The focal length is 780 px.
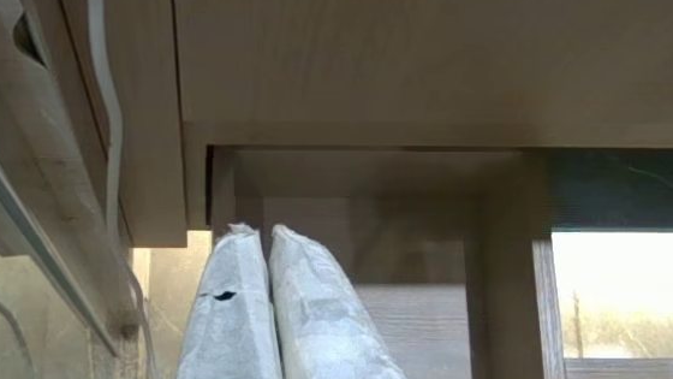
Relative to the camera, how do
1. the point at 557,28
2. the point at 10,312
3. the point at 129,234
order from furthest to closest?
the point at 129,234
the point at 557,28
the point at 10,312

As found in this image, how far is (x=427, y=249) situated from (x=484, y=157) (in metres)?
0.123

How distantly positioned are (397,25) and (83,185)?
20.8cm

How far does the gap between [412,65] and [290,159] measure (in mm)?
197

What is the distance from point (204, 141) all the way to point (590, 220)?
43.9 cm

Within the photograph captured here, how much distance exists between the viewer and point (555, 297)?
0.618m

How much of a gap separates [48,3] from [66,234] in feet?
0.657

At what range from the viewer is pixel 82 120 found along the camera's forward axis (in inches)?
17.59

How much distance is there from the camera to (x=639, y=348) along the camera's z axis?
80.2cm

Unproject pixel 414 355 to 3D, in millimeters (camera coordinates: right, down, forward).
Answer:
(68, 152, 728)

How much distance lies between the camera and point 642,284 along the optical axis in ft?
2.706

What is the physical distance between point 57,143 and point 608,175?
603 millimetres

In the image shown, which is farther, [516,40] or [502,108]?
[502,108]

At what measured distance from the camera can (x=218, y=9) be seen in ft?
1.334

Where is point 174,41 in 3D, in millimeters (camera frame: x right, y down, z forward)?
(-90, -80, 429)

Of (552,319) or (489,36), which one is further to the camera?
(552,319)

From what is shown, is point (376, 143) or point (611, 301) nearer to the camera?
point (376, 143)

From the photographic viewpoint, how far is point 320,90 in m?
0.500

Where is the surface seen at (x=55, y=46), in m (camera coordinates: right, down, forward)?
(-0.140, -0.071, 0.380)

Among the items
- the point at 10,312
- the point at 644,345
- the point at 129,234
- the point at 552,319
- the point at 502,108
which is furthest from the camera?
the point at 644,345

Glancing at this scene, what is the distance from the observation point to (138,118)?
50.8cm

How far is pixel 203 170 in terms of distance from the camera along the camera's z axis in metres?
0.616

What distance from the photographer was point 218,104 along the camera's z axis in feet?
1.654
